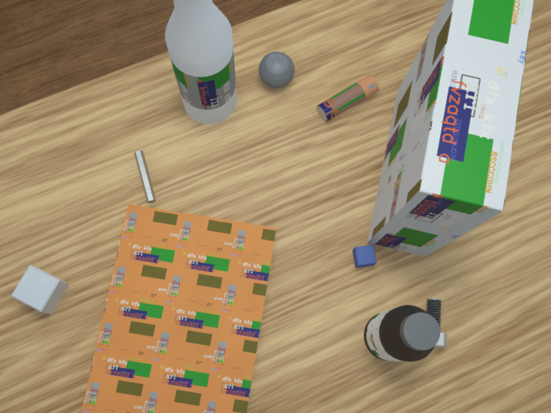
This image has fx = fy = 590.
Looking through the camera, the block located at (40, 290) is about 0.573 metres away.
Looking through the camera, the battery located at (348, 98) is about 0.648 metres away.
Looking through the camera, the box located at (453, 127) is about 0.444 metres away.
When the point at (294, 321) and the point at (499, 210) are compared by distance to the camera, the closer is the point at (499, 210).
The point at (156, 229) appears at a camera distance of 0.602 metres.
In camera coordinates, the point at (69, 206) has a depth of 0.629 metres.
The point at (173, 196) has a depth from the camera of 0.635 metres.
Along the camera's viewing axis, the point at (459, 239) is 0.634 metres out.
